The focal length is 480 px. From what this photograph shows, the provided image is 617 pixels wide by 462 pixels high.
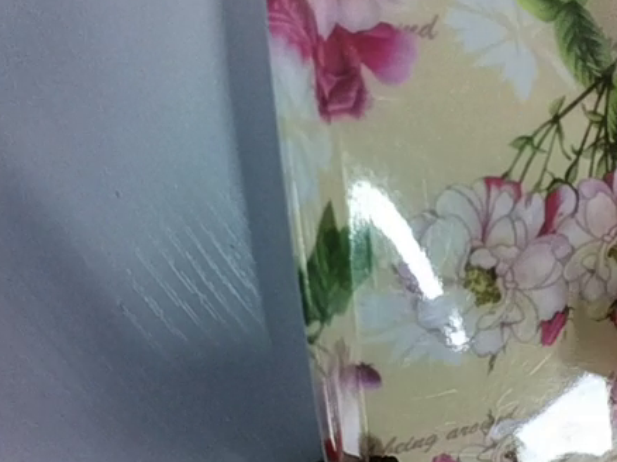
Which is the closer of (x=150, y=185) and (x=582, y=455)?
(x=150, y=185)

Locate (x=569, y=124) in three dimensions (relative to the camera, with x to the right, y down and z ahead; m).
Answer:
(0.050, -0.021, 0.081)

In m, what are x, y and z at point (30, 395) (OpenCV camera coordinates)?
(-0.052, 0.030, 0.075)

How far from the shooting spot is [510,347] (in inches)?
3.53

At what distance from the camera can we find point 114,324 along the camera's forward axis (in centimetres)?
7.5

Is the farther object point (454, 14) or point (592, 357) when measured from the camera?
point (592, 357)

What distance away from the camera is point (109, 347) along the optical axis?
0.08 meters

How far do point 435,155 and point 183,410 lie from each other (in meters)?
0.06

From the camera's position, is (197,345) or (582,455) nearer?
(197,345)

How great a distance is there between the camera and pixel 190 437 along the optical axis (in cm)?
8.3

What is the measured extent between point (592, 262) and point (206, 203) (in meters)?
0.08

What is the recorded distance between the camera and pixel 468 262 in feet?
0.27

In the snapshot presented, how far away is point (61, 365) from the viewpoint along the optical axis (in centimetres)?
7.5

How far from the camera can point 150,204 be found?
7.1 centimetres

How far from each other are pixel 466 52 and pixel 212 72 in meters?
0.04

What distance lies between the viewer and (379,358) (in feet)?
0.27

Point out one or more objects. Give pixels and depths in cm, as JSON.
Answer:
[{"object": "glossy flower-printed mat", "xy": [506, 121], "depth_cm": 7.9}]

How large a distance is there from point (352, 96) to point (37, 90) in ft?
0.16
